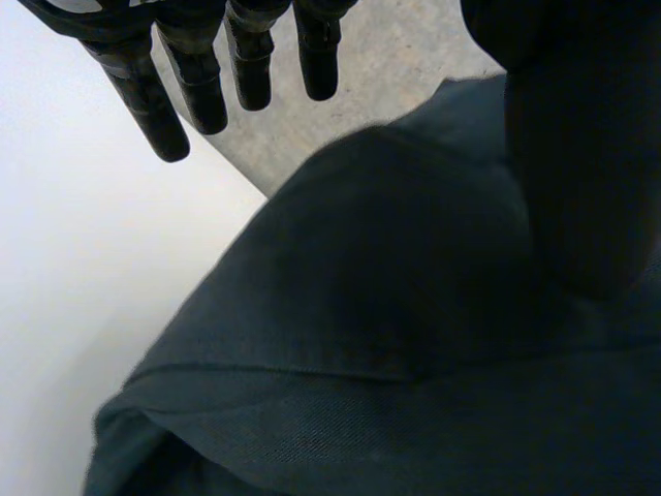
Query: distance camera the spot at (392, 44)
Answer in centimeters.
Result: The camera is 56 cm from the spot at (392, 44).
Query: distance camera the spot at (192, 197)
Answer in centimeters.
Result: The camera is 48 cm from the spot at (192, 197).
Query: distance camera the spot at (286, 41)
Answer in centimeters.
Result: The camera is 55 cm from the spot at (286, 41).
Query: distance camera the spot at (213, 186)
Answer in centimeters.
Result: The camera is 53 cm from the spot at (213, 186).
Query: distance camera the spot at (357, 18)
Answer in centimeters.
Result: The camera is 55 cm from the spot at (357, 18).
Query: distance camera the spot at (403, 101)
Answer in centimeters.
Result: The camera is 59 cm from the spot at (403, 101).
